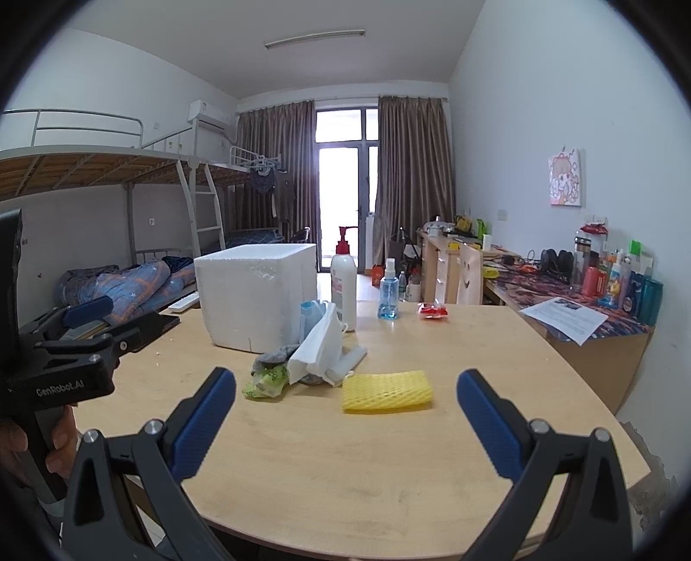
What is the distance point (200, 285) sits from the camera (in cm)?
40.4

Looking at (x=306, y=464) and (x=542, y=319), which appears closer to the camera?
(x=306, y=464)

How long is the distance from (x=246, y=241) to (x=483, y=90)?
133.33 inches

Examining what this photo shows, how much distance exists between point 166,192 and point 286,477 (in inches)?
132.18

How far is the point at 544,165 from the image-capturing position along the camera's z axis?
111.4 centimetres

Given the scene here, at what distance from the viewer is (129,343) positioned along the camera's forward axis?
114 millimetres

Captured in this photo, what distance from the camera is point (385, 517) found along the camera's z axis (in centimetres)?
16.0

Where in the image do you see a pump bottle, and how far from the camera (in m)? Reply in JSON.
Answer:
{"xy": [343, 281], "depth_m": 0.481}

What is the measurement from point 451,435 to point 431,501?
0.092m

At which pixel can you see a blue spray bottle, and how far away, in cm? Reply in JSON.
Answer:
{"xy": [388, 294], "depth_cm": 55.9}

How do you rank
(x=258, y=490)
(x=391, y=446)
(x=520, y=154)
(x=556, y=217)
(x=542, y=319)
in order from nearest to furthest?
1. (x=258, y=490)
2. (x=391, y=446)
3. (x=542, y=319)
4. (x=556, y=217)
5. (x=520, y=154)

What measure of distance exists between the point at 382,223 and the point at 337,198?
818 millimetres

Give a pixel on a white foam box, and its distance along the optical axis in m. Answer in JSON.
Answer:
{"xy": [255, 294], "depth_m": 0.389}

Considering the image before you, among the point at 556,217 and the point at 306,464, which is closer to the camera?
the point at 306,464

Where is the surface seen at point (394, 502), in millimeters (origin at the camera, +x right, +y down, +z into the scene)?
(42, 182, 176)

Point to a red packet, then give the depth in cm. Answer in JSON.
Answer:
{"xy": [433, 311], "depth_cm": 54.9}

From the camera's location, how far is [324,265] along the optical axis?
13.520ft

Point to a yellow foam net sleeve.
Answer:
[387, 392]

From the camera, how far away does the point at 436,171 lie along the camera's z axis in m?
3.305

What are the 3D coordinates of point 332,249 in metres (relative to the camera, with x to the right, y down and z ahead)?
(-0.217, -0.693, 4.056)

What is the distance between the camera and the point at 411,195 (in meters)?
3.463

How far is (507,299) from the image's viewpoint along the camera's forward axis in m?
0.718
